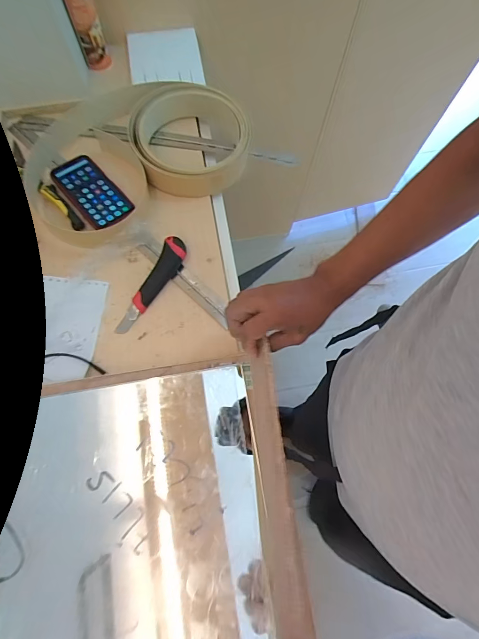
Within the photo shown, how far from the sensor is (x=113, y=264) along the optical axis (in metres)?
0.583

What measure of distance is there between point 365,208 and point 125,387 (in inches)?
55.00

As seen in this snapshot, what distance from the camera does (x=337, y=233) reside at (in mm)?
1538

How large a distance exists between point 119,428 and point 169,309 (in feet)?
0.630

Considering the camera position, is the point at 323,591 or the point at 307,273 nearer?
the point at 323,591

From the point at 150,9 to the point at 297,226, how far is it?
1.003 m

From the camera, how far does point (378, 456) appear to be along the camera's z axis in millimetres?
269

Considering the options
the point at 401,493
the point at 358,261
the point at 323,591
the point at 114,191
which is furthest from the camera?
the point at 323,591

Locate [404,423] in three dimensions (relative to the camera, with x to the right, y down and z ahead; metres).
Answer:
(0.116, 0.073, 0.245)

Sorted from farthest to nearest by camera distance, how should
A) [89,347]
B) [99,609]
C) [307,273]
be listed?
[307,273] → [99,609] → [89,347]

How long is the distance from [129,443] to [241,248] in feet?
3.599

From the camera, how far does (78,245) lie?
1.889 feet

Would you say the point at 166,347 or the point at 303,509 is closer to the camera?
the point at 166,347

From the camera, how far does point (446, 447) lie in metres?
0.216

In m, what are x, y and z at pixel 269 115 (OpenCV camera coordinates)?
(0.078, -0.526, 0.898)

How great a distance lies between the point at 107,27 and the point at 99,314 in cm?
59.6

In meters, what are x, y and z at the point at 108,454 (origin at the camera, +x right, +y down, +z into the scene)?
(-0.173, 0.178, 0.460)

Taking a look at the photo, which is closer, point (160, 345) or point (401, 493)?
point (401, 493)

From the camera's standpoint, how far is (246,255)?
1460 mm

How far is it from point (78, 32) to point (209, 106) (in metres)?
0.272

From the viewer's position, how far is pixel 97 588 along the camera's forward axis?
80.2cm

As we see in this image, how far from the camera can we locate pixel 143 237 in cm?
58.7

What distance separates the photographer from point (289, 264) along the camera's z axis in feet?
4.856
